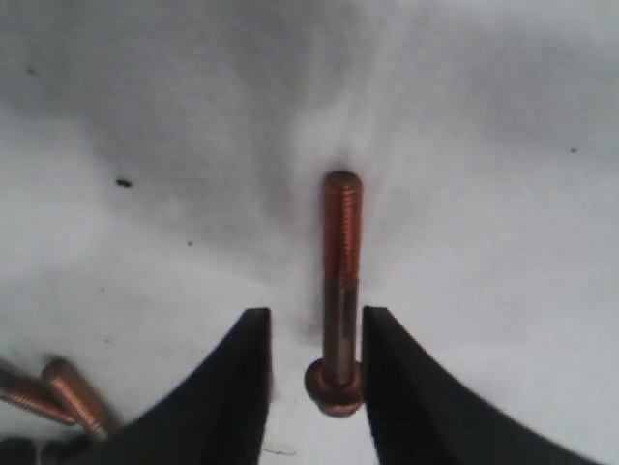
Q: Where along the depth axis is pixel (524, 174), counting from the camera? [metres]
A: Its depth is about 0.121 m.
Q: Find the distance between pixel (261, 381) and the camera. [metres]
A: The depth is 0.101 m.
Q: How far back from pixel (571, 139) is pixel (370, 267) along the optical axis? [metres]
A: That's about 0.027 m.
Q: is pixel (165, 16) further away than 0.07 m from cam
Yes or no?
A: yes
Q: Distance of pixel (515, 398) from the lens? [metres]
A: About 0.169 m from the camera.
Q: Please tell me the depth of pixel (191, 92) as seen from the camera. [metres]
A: Estimated at 0.117 m.
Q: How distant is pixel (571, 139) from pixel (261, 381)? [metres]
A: About 0.091 m.
